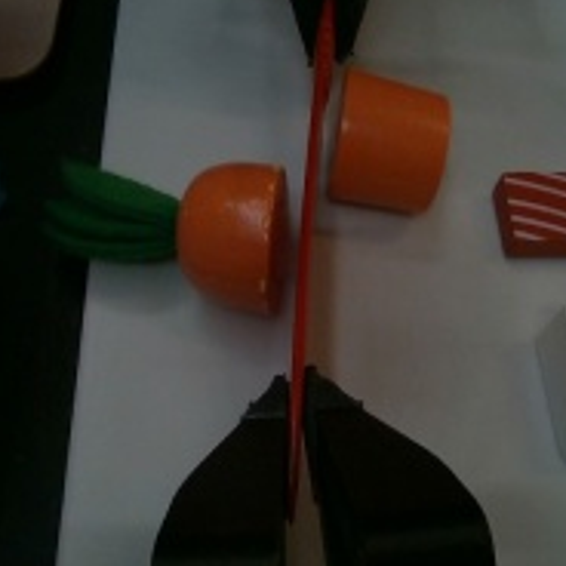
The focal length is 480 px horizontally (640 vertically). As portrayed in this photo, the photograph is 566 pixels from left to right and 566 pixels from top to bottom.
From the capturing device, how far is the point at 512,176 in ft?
0.647

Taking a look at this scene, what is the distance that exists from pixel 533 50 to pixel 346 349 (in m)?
0.161

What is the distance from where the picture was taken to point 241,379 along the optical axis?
0.178 meters

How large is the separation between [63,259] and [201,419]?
79mm

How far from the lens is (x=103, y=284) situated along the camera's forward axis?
188 millimetres

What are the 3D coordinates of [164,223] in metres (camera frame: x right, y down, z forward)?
(-0.045, -0.017, 0.184)

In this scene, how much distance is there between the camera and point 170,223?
0.184m

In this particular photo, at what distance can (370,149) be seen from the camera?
0.187 m

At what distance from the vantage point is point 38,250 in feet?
0.649

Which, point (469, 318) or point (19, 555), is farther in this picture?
point (469, 318)

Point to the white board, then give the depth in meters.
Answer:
(499, 26), 0.252 meters

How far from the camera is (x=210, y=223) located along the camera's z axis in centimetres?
16.1

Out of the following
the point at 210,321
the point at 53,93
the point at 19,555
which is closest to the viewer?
the point at 19,555

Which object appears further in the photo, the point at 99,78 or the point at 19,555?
the point at 99,78

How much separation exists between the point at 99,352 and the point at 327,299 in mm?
87

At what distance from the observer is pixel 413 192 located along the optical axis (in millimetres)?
191

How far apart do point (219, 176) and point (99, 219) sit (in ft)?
0.184

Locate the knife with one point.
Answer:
(312, 210)

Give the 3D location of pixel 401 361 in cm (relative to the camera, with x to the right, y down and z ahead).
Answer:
(4.4, 2.2, 17.9)
